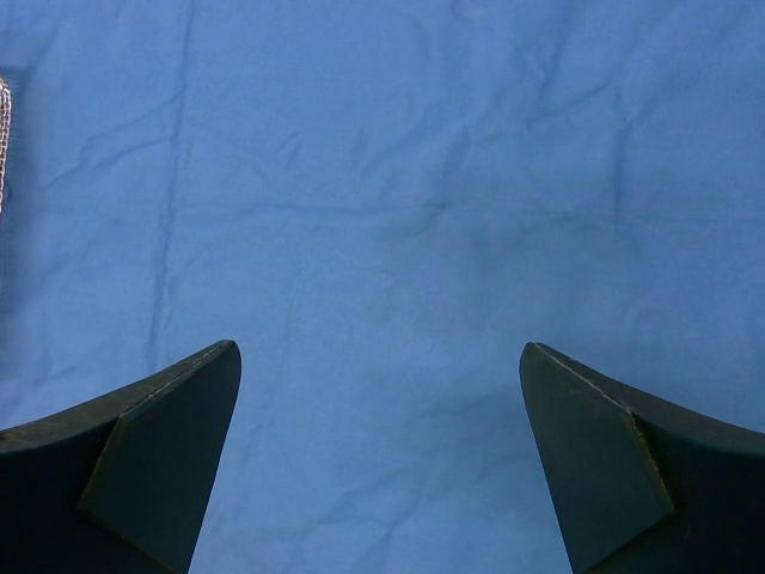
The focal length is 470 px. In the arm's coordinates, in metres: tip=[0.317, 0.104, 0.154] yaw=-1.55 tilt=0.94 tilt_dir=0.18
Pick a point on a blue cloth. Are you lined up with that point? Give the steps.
Blue cloth: at (384, 194)
Going straight down, the gripper lands at: (425, 328)
Error right in the picture: about -0.027 m
Error up in the picture: about 0.087 m
Picture right, in the arm's axes = (cos(yaw), sin(yaw)) = (cos(-1.55), sin(-1.55)) = (0.021, -1.000)
Picture up, in the arm's axes = (-sin(yaw), cos(yaw)) = (1.000, 0.021)
Move = error right * picture right + error up * picture up = -0.027 * (0.021, -1.000) + 0.087 * (1.000, 0.021) = (0.086, 0.029) m
Target = tip + move = (0.317, 0.104) + (0.086, 0.029) = (0.403, 0.133) m
Length of the move = sqrt(0.086^2 + 0.029^2) = 0.091 m
Lined up (within 0.02 m)? 0.091 >= 0.02, so no
